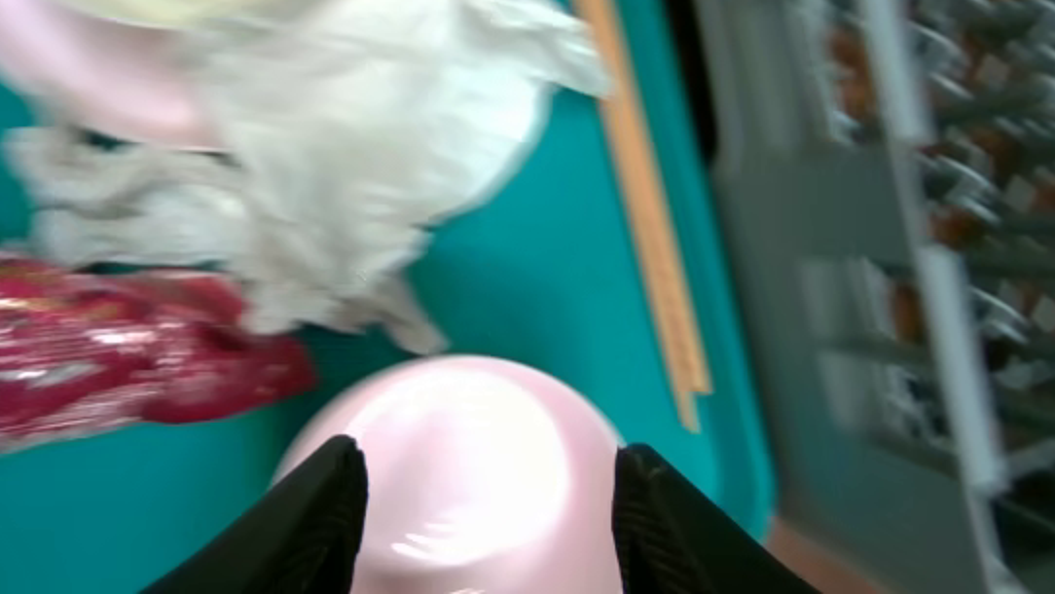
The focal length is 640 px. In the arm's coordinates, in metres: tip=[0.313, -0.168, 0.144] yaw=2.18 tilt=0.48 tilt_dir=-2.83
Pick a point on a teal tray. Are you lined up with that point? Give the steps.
Teal tray: pixel (82, 515)
Going straight down, the gripper lands at: (432, 339)
Offset right in the picture ≈ -0.124 m
Offset up in the picture ≈ -0.064 m
Picture right, in the arm's axes = (cos(yaw), sin(yaw)) = (cos(2.18), sin(2.18)) = (-0.572, 0.820)
Picture up, in the arm's axes = (-sin(yaw), cos(yaw)) = (-0.820, -0.572)
Move = offset right · picture right + offset up · picture up = -0.124 · (-0.572, 0.820) + (-0.064) · (-0.820, -0.572) = (0.123, -0.065) m
Goal = tip + move = (0.313, -0.168) + (0.123, -0.065) = (0.436, -0.233) m
Length of the move = √(0.123² + (-0.065)²) = 0.139 m
Lined up (within 0.02 m)? 0.139 ≥ 0.02, so no
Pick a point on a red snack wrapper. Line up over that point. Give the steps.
Red snack wrapper: pixel (30, 353)
Going straight down, the gripper lands at: (432, 339)
Offset right in the picture ≈ -0.124 m
Offset up in the picture ≈ -0.001 m
Picture right, in the arm's axes = (cos(yaw), sin(yaw)) = (cos(2.18), sin(2.18)) = (-0.572, 0.820)
Picture up, in the arm's axes = (-sin(yaw), cos(yaw)) = (-0.820, -0.572)
Move = offset right · picture right + offset up · picture up = -0.124 · (-0.572, 0.820) + (-0.001) · (-0.820, -0.572) = (0.072, -0.101) m
Goal = tip + move = (0.313, -0.168) + (0.072, -0.101) = (0.385, -0.269) m
Length of the move = √(0.072² + (-0.101)²) = 0.124 m
Lined up before moving (within 0.02 m)? 0.124 ≥ 0.02, so no
